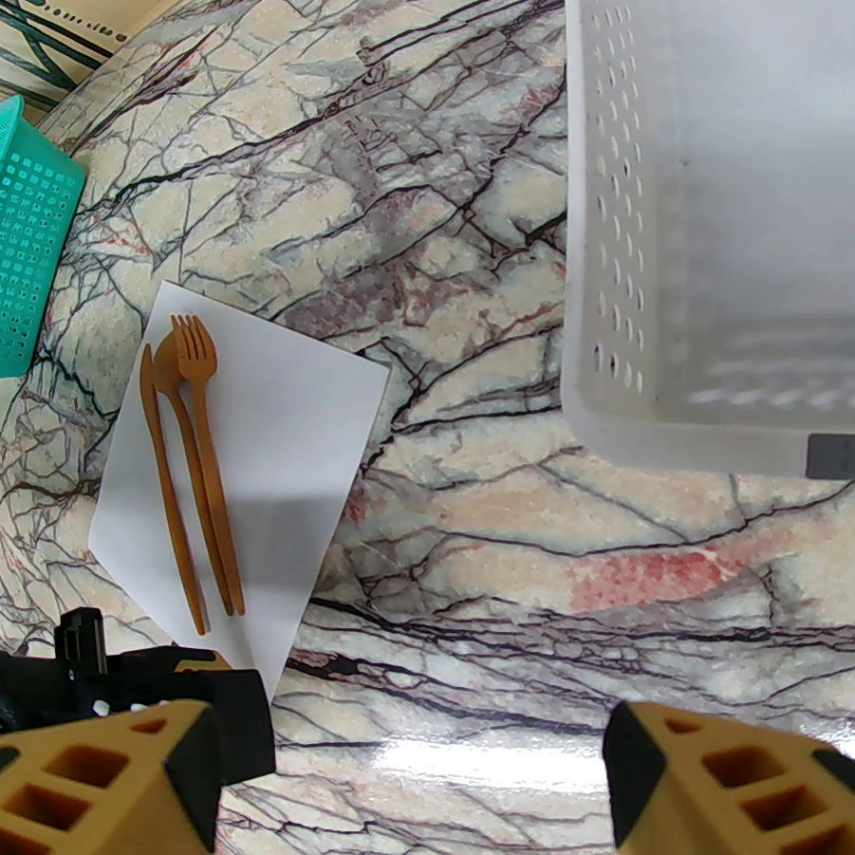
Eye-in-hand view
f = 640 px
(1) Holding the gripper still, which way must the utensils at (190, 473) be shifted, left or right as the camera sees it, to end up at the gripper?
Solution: right
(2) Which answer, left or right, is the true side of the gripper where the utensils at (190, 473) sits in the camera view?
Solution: left
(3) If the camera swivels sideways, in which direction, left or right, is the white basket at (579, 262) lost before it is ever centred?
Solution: left
